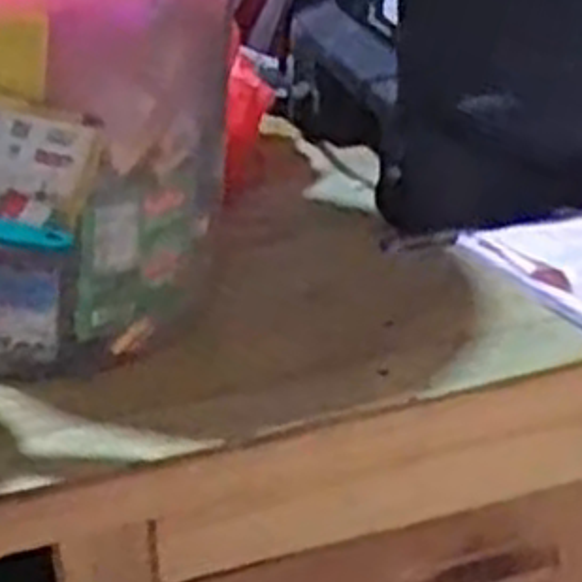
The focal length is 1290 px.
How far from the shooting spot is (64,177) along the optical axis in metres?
0.654

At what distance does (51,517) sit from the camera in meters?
0.644

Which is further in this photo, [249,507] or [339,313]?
[339,313]

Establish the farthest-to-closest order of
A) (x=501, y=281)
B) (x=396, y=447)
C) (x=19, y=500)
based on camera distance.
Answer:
(x=501, y=281)
(x=396, y=447)
(x=19, y=500)

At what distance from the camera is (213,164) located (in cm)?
74.3

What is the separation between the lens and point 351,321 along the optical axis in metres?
0.765

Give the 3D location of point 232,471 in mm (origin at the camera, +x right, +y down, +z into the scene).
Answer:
(-30, 95, 671)

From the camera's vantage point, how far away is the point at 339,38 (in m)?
0.892

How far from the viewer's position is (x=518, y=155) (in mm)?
831

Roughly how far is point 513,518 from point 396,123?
0.257 meters

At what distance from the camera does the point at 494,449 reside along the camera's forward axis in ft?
2.379

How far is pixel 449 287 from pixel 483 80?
4.99 inches

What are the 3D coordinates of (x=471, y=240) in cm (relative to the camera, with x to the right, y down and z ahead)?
(11.4, -3.1, 83.6)

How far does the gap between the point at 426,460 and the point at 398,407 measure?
0.046 meters

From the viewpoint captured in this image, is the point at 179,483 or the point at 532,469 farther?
the point at 532,469

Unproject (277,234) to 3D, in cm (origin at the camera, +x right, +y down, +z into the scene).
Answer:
(-0.9, -3.6, 83.2)

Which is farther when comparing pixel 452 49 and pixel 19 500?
pixel 452 49

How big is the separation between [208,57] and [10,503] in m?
0.254

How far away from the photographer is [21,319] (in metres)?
0.694

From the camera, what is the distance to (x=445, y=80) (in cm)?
80.4

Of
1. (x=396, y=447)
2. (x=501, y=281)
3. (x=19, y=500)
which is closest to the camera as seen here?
(x=19, y=500)

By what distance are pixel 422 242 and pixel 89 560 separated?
1.022 feet
